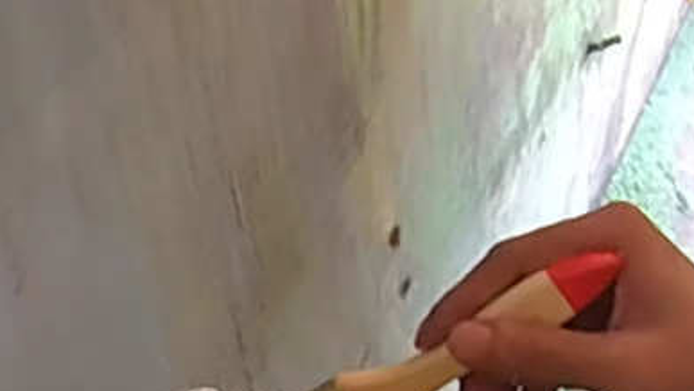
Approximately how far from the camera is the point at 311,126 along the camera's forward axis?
0.680 metres

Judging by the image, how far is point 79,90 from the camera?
1.508ft

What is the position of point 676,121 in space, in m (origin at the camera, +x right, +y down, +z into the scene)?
(0.767, -0.171, 2.302)

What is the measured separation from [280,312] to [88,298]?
236 mm

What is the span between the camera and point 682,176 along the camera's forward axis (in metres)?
2.173

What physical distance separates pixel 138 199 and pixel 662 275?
0.901ft

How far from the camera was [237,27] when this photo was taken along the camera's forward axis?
0.557 meters

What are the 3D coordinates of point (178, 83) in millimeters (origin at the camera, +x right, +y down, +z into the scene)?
(-81, -56, 523)

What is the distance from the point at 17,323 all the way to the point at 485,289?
21.5cm

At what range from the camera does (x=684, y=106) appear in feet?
7.702

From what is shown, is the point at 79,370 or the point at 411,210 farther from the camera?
the point at 411,210

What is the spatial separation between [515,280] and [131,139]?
222mm

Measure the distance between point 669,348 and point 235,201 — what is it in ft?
1.104

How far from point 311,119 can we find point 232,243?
0.100 metres

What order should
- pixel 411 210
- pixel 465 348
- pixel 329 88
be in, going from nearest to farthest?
pixel 465 348 → pixel 329 88 → pixel 411 210

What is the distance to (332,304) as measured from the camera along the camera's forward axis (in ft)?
2.718

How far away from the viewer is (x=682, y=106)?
234.5 cm

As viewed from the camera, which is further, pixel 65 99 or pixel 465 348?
pixel 65 99

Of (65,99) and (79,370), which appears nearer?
(65,99)

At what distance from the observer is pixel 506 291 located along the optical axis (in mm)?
355

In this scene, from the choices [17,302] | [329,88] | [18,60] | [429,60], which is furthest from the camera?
[429,60]

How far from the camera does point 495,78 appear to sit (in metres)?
1.060

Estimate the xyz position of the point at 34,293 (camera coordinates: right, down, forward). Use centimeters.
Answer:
(-13.0, 4.1, 47.2)
